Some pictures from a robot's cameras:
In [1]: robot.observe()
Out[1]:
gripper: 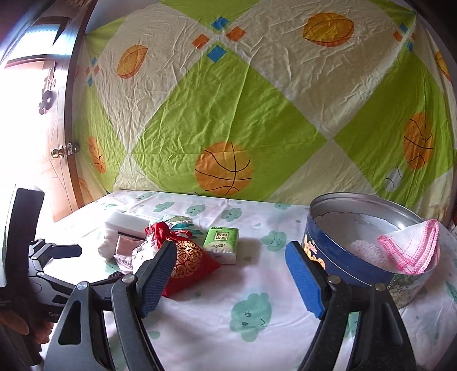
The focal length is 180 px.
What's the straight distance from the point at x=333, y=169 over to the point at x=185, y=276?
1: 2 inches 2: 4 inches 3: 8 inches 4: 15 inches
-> 4
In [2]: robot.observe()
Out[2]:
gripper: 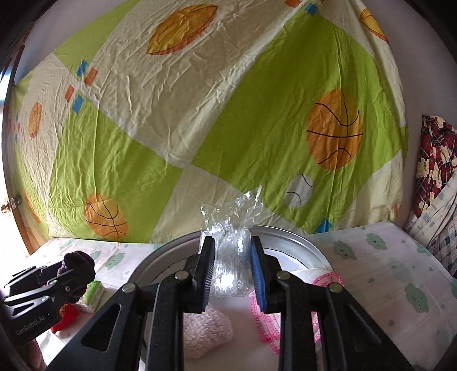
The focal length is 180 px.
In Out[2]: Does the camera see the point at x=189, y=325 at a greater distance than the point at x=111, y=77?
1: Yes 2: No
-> 2
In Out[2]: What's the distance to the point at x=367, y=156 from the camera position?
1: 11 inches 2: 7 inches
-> 1
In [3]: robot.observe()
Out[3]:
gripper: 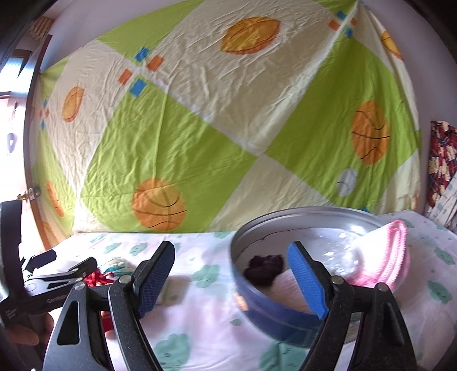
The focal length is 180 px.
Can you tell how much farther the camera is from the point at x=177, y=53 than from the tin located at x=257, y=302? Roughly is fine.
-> 6 inches.
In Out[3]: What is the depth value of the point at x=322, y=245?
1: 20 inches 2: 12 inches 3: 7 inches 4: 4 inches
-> 2
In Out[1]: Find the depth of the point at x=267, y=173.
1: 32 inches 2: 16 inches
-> 2
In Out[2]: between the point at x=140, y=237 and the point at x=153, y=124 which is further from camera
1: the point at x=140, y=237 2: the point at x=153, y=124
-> 1
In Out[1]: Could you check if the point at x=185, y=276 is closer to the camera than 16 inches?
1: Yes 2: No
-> 1
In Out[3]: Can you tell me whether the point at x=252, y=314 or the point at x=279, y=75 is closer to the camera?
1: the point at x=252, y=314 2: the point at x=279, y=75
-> 1
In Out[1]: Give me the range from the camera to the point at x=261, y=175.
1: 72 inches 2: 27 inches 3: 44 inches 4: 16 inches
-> 4
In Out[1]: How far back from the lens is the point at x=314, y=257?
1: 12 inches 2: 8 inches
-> 2
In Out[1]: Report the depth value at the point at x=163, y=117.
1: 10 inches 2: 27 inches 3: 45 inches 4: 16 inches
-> 4
